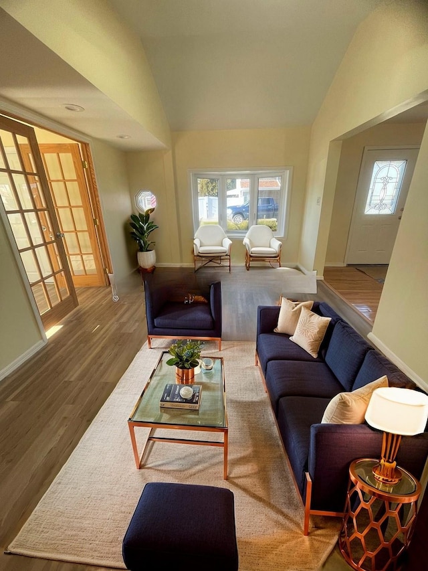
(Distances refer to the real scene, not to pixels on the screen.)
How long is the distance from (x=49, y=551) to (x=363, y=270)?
5.63 metres

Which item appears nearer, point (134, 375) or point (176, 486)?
point (176, 486)

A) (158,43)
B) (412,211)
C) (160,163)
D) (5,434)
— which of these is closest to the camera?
(5,434)

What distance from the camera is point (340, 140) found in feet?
11.8

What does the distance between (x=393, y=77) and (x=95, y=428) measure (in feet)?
13.0

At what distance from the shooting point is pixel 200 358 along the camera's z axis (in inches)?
70.4

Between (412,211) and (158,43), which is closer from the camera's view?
(412,211)

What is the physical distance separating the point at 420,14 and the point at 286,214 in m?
3.26

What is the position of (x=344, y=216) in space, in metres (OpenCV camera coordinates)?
(2.70, -1.43, 4.88)

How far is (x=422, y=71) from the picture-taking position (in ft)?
6.18

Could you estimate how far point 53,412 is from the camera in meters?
1.82

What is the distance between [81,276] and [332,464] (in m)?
4.36

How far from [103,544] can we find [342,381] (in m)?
1.54

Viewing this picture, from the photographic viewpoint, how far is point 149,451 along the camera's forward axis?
1533mm

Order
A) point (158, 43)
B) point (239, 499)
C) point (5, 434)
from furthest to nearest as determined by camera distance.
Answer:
point (158, 43) > point (5, 434) > point (239, 499)

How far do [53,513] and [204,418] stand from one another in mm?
908

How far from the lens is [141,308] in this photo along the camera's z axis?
3.48 m

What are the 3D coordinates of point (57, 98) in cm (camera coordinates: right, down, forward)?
(-145, -173, 217)

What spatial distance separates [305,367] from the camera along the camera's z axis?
1.68 metres

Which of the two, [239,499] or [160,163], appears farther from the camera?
[160,163]

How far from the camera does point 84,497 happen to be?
51.3 inches

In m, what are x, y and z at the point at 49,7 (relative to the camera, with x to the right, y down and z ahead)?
(-1.02, -1.72, 1.45)

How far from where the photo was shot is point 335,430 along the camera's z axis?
0.99 m
